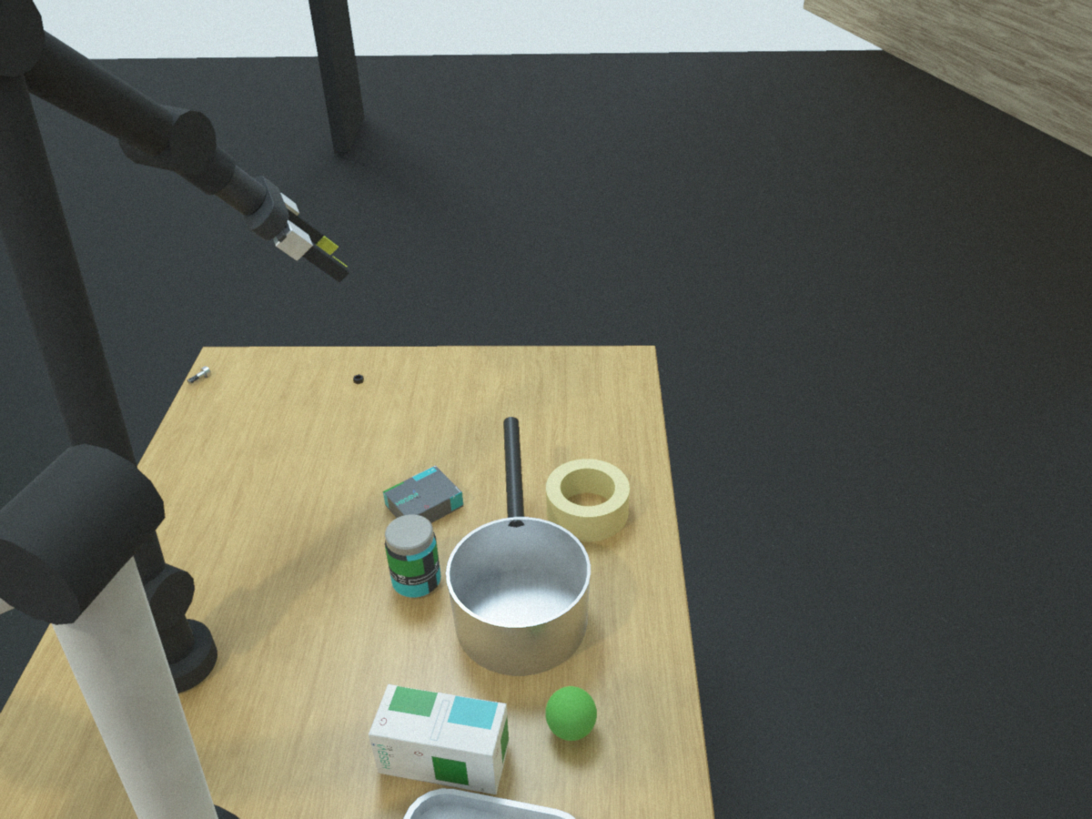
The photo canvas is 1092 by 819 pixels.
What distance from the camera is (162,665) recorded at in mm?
596

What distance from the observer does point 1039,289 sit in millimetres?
3120

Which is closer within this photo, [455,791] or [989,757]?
[455,791]

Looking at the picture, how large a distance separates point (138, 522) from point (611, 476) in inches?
32.21

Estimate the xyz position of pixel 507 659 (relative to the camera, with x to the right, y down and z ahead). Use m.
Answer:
(-0.045, 0.289, 1.049)

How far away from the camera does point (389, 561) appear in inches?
44.61

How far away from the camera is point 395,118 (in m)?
4.46

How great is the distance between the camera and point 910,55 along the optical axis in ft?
16.21

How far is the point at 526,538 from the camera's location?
45.57 inches

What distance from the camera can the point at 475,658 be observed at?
3.538 feet

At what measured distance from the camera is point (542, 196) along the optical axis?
12.336ft

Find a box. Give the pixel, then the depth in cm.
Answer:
(440, 738), 92.4 cm

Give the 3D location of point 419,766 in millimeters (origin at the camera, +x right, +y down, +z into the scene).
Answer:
(-132, 374, 949)

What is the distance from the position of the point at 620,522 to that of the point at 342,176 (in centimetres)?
311.3

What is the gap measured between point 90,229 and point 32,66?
3.26 m

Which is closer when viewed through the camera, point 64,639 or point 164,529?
point 64,639

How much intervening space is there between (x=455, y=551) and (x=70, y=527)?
644mm
